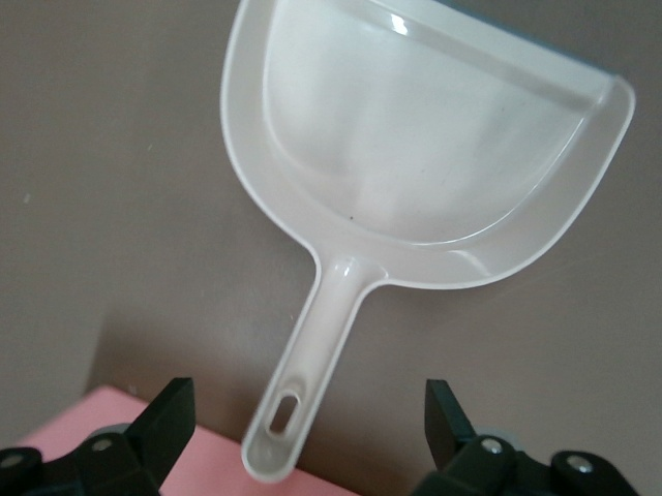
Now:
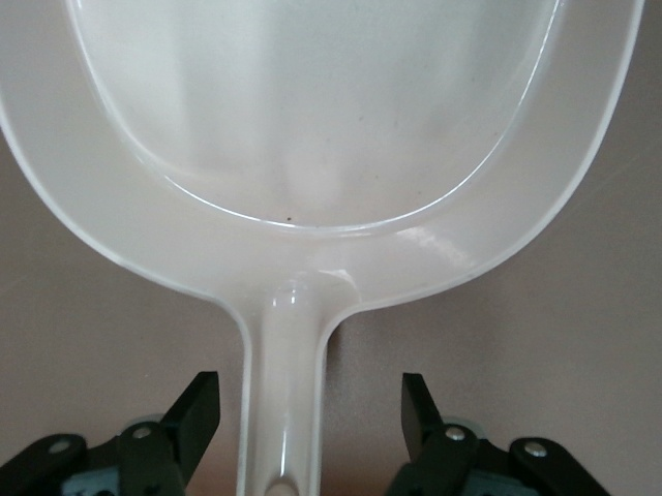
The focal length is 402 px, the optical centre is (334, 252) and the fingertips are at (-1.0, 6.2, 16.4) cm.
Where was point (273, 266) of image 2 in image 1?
[338, 245]
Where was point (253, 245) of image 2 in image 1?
[328, 228]
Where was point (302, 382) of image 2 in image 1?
[338, 318]
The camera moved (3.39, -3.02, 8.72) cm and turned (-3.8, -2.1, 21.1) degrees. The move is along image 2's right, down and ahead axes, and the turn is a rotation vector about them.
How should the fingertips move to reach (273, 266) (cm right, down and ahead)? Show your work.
Same point in image 1: (338, 245)
Lens distortion: small
With the camera's turn undone = (338, 245) rotated by (3.8, 2.1, -21.1) degrees = (345, 215)
Disparity in x = 345 − 273 = 72 px
Pixels from centre = 345 − 334 = 11 px
Depth = (focal length × move right − pixels from centre × move ahead) ÷ disparity = (402 × 3.39 − 11 × 8.72) ÷ 72 = (1362.78 − 95.92) ÷ 72 = 1266.86 ÷ 72 = 17.6 cm
Right of the camera = (x − centre x) × depth ÷ focal length = (273 − 334) × 17.6 ÷ 402 = -2.7 cm
Down from the camera = (y − centre y) × depth ÷ focal length = (266 − 252) × 17.6 ÷ 402 = 0.6 cm
Offset = (right, down, depth) − fingertips = (-2.7, 0.6, 17.6) − (-1.0, 6.2, 16.4) = (-1.7, -5.6, 1.2) cm
Between the fingers? no
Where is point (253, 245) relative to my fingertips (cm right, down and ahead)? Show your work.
Same point in image 1: (328, 228)
Lens distortion: small
With the camera's turn undone = (328, 228) rotated by (3.8, 2.1, -21.1) degrees = (329, 203)
Disparity in x = 329 − 253 = 76 px
Pixels from centre = 329 − 334 = -5 px
Depth = (focal length × move right − pixels from centre × move ahead) ÷ disparity = (402 × 3.39 − (-5) × 8.72) ÷ 76 = (1362.78 − (-43.6)) ÷ 76 = 1406.38 ÷ 76 = 18.5 cm
Right of the camera = (x − centre x) × depth ÷ focal length = (253 − 334) × 18.5 ÷ 402 = -3.7 cm
Down from the camera = (y − centre y) × depth ÷ focal length = (245 − 252) × 18.5 ÷ 402 = -0.3 cm
Offset = (right, down, depth) − fingertips = (-3.7, -0.3, 18.5) − (-1.0, 6.2, 16.4) = (-2.7, -6.5, 2.1) cm
Between the fingers? no
